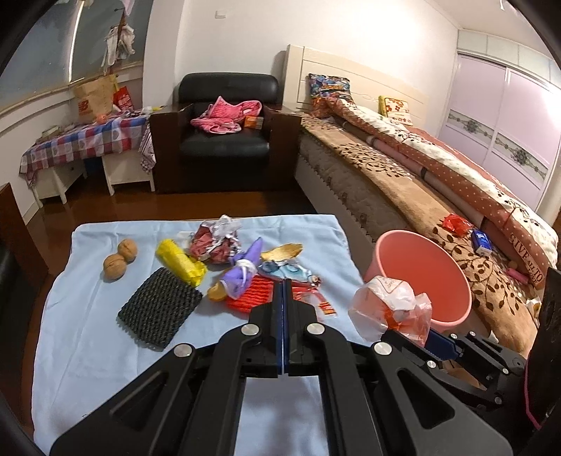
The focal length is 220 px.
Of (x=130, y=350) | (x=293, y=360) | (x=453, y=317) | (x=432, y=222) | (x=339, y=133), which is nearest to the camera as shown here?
(x=293, y=360)

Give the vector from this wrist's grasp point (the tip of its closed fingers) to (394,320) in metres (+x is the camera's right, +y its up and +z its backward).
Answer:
(0.085, -0.032, -0.004)

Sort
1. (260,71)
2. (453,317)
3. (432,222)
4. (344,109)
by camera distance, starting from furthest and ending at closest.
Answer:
(260,71), (344,109), (432,222), (453,317)

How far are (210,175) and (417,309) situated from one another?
1338 millimetres

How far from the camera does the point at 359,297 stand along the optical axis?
0.137 meters

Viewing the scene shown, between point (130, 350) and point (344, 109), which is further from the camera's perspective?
point (344, 109)

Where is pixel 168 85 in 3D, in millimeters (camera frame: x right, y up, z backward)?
(-933, 1203, -1305)

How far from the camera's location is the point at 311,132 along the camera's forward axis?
114.6cm

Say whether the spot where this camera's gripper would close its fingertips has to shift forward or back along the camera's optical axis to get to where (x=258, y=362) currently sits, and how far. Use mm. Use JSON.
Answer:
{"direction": "back", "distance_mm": 64}

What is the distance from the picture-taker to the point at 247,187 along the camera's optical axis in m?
1.402

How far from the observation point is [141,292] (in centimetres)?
22.9

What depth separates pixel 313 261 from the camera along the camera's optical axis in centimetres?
34.7

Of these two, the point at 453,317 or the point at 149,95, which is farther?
the point at 149,95

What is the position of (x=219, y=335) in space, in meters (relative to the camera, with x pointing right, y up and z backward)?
(-0.074, -0.126, -0.230)

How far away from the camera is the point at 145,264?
28.6 centimetres

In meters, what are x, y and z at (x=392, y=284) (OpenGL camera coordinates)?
(0.084, -0.041, -0.145)

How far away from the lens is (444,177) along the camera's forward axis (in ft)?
2.034

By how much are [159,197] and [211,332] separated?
1.320m

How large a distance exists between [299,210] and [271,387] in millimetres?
1200

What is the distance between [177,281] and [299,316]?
0.220 m

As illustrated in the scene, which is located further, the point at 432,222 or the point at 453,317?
the point at 432,222

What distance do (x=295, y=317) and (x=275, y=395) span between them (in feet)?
0.542

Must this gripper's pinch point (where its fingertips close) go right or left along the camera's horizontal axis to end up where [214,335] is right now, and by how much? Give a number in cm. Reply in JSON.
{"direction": "left", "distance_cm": 8.1}

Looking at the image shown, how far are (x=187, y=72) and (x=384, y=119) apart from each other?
169.0cm

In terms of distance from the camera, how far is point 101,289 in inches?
9.02

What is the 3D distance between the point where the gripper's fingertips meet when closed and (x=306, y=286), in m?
0.163

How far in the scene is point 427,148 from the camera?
70.6cm
